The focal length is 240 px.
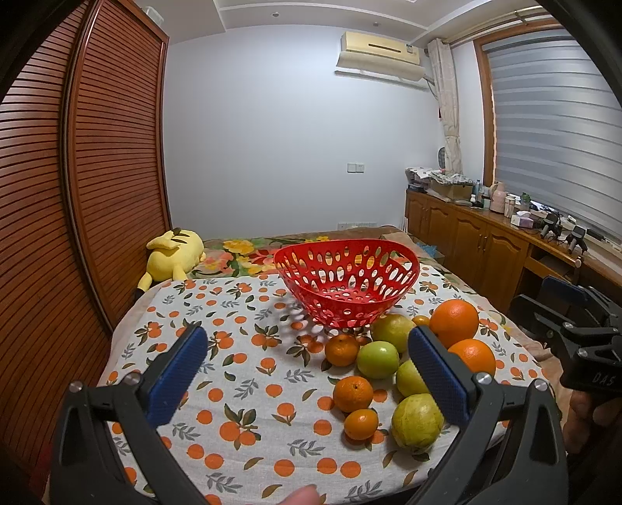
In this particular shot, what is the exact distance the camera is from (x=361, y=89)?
1.875 meters

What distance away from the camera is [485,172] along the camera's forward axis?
5.214 ft

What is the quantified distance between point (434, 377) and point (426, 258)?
1366mm

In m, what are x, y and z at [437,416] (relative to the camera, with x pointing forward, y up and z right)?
(0.169, -0.153, 0.124)

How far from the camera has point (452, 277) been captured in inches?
42.62

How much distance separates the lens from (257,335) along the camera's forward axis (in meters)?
0.365

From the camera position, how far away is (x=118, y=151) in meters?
0.666

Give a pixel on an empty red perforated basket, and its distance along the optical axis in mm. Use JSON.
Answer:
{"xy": [348, 282], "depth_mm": 493}

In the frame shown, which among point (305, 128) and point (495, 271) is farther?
point (305, 128)

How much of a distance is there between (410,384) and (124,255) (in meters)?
1.039

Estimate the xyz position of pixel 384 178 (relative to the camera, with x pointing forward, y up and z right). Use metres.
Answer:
(2.281, 0.826, 0.772)

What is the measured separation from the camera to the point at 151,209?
1.011 metres

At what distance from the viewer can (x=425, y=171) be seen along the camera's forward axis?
1.992m

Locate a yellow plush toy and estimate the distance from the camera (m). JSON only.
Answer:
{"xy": [175, 255], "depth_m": 0.952}

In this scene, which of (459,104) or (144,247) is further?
(459,104)

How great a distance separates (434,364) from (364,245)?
0.415m

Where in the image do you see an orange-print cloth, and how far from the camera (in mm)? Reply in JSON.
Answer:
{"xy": [241, 373], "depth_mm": 290}

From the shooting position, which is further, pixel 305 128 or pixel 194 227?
pixel 194 227

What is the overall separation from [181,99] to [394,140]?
7.098 ft

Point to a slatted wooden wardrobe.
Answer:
(97, 175)

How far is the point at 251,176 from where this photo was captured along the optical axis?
210.3 centimetres
